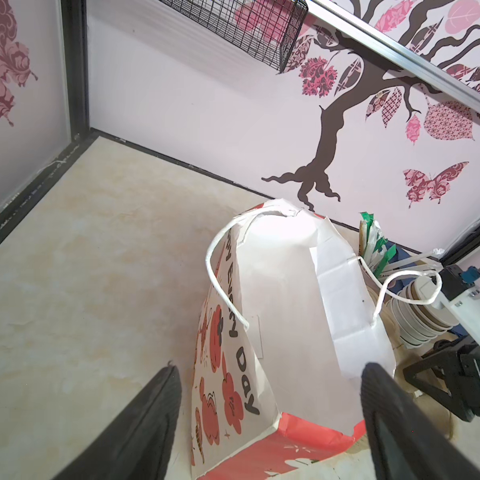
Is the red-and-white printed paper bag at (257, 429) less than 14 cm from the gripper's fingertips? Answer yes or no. Yes
